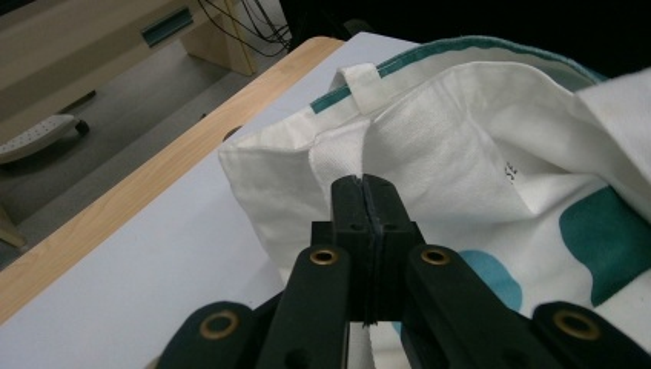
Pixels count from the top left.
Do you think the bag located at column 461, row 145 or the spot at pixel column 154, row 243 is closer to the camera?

bag located at column 461, row 145

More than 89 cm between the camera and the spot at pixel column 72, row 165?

yes

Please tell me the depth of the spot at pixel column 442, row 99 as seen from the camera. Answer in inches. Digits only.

7.4

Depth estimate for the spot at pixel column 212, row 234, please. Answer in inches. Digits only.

12.6

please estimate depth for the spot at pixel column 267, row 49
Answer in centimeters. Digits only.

161.4

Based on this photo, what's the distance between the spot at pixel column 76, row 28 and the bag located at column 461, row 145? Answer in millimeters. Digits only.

1357

